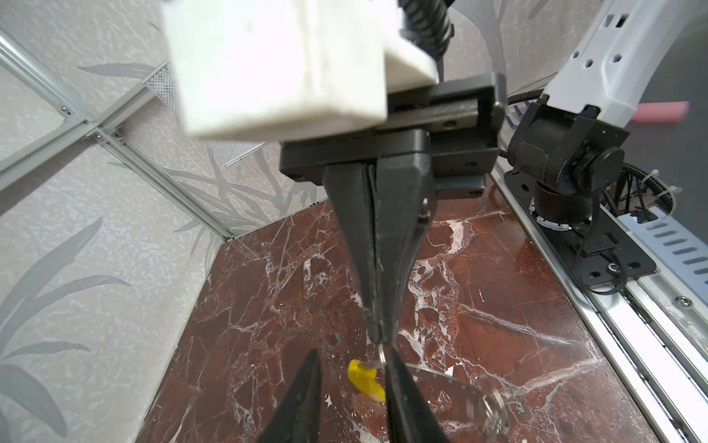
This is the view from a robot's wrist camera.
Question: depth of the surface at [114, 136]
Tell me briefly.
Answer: Estimated at 56.5 cm.

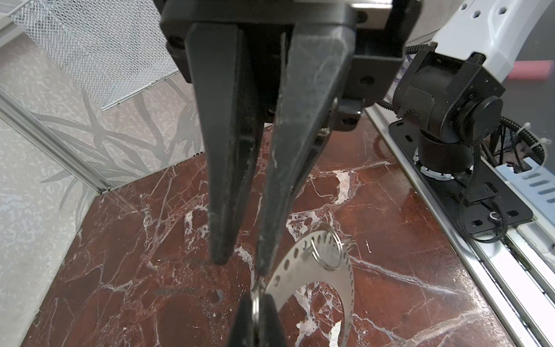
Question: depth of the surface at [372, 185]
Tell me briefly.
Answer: Estimated at 38.6 cm.

